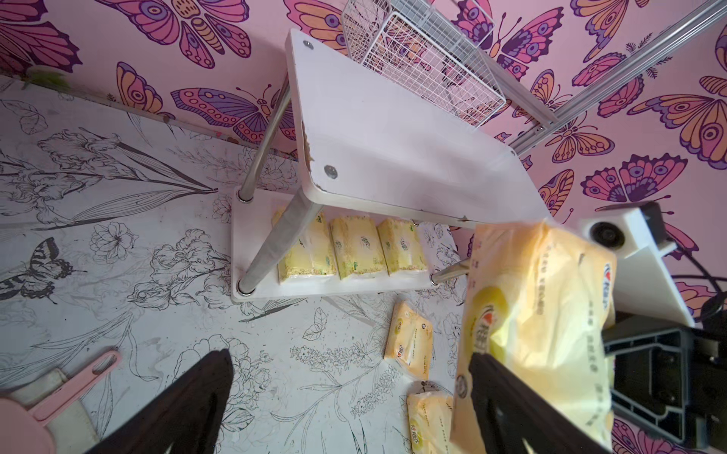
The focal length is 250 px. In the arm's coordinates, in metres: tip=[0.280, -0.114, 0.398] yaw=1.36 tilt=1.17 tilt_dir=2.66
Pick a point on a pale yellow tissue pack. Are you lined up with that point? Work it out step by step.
Pale yellow tissue pack: pixel (539, 303)
Going straight down, the gripper lands at: (207, 405)
Error right in the image ≈ 0.094 m
Error up in the image ≈ 0.029 m
Image right, in the arm's axes = (cos(yaw), sin(yaw)) = (cos(1.36), sin(1.36)) = (0.209, 0.978)
Image up, in the arm's axes = (-sin(yaw), cos(yaw)) = (-0.978, 0.209)
Move = error right × image right + error up × image up = 0.094 × (0.209, 0.978) + 0.029 × (-0.978, 0.209) = (-0.009, 0.098) m
Target = tip + move = (0.280, -0.114) + (-0.009, 0.098) = (0.271, -0.016) m
Distance to move = √((-0.009)² + 0.098²) = 0.098 m
Lined up (within 0.02 m)? 0.098 ≥ 0.02, so no
